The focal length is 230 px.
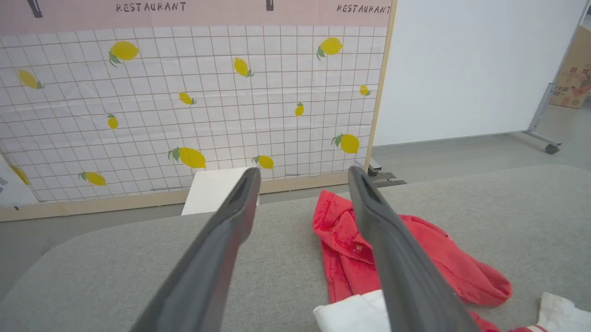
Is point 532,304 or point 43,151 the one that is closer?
point 532,304

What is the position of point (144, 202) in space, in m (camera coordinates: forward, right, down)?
(0.837, -0.565, 0.170)

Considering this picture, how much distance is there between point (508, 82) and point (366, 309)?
147.5 centimetres

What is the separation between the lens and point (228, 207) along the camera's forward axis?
8.2 cm

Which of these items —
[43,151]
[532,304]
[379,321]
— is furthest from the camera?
[43,151]

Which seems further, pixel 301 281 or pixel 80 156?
pixel 80 156

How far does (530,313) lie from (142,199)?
1.017m

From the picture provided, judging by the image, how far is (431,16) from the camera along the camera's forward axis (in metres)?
0.868

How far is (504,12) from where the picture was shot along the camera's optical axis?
0.913m

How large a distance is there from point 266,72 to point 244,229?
0.675 metres

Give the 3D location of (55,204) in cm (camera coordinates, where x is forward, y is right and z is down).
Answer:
(76.9, -86.3, 16.8)

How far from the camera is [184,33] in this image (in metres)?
0.598

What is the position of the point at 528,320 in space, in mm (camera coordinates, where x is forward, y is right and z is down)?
(198, 226, 158)

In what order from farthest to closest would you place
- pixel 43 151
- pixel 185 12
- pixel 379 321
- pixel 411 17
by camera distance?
1. pixel 411 17
2. pixel 43 151
3. pixel 185 12
4. pixel 379 321

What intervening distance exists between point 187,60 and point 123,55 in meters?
0.164

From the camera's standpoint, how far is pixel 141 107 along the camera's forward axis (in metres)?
0.667

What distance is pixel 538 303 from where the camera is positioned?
21.2 cm

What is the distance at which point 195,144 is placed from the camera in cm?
76.0

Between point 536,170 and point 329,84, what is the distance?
1.864 ft

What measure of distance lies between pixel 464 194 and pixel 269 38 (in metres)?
0.607

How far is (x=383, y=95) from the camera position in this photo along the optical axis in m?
1.000

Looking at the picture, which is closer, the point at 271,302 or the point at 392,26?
the point at 271,302

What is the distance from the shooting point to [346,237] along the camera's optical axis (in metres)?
0.264
